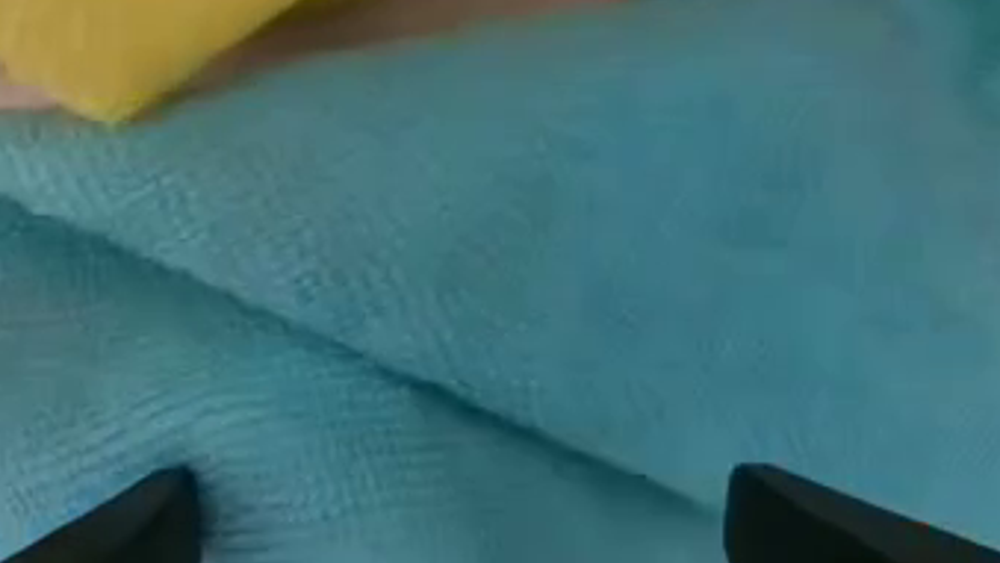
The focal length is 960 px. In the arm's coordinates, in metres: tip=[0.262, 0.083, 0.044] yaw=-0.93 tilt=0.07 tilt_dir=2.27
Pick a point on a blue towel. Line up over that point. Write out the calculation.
Blue towel: pixel (517, 269)
Going straight down, the gripper lands at: (458, 501)
Error right in the picture ≈ 0.006 m
Error up in the picture ≈ 0.027 m
Picture right, in the arm's axes = (cos(yaw), sin(yaw)) = (cos(-0.93), sin(-0.93)) = (0.598, -0.802)
Picture up, in the arm's axes = (-sin(yaw), cos(yaw)) = (0.802, 0.598)
Move = error right × picture right + error up × picture up = 0.006 × (0.598, -0.802) + 0.027 × (0.802, 0.598) = (0.025, 0.011) m
Target = tip + move = (0.262, 0.083) + (0.025, 0.011) = (0.287, 0.094) m
Length of the move = √(0.025² + 0.011²) = 0.027 m
Lined up before moving (within 0.02 m)? 0.027 ≥ 0.02, so no
